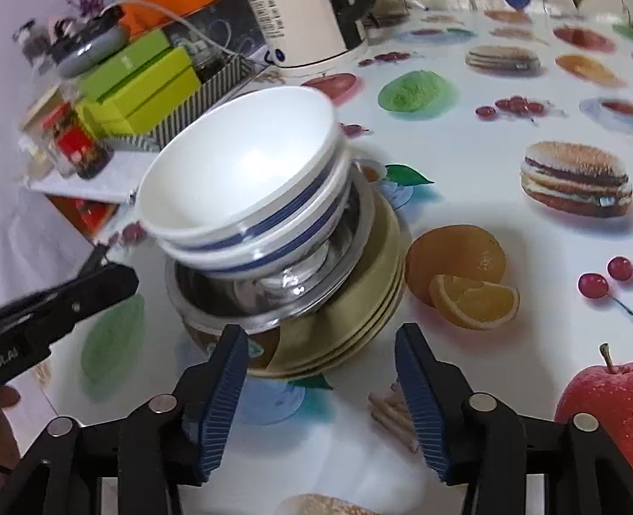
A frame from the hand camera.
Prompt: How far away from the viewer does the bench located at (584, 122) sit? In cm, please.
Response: Roughly 24.5 centimetres.

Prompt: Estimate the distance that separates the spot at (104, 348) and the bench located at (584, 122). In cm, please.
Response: roughly 47.9 centimetres

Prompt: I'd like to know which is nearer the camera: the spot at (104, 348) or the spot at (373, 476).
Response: Looks like the spot at (373, 476).

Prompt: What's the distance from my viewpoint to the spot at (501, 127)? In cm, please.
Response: That's 27.5 centimetres.

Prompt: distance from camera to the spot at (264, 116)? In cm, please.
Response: About 19.9 centimetres from the camera.

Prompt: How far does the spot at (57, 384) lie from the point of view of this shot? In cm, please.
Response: It's about 26.9 centimetres away.

